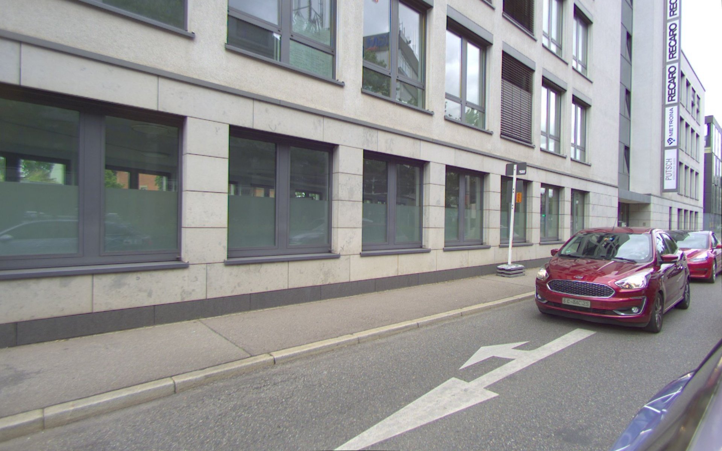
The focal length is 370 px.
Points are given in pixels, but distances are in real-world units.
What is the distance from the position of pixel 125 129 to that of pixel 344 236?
4441mm

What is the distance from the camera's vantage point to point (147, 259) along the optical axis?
508cm

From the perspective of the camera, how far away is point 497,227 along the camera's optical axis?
35.1ft

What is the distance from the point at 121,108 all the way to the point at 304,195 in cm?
300

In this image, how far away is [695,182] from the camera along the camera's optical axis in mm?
33259

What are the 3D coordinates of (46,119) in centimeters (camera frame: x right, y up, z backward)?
(-515, 163, -621)

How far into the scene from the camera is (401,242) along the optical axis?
8356 millimetres

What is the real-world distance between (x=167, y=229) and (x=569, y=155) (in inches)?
554

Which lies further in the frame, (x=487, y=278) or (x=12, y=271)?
(x=487, y=278)

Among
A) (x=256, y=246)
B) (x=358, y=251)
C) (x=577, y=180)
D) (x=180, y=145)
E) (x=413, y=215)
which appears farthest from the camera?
(x=577, y=180)

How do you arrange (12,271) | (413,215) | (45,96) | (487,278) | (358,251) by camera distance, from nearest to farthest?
1. (12,271)
2. (45,96)
3. (358,251)
4. (413,215)
5. (487,278)

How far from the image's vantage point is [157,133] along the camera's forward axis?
22.7 ft

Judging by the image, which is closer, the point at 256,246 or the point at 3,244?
the point at 3,244

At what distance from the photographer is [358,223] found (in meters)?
7.27

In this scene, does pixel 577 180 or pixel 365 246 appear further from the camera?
pixel 577 180

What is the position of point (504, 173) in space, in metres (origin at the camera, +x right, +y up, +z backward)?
(4.43, 1.36, -11.17)

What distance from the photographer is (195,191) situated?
17.4ft

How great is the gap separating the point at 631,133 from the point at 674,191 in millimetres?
6605

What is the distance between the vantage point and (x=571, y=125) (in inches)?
559

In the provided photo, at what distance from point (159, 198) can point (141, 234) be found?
532 millimetres

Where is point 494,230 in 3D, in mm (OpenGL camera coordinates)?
(3946, -268, -10623)

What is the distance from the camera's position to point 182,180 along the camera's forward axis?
5357 millimetres

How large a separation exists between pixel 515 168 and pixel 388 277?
5.20m
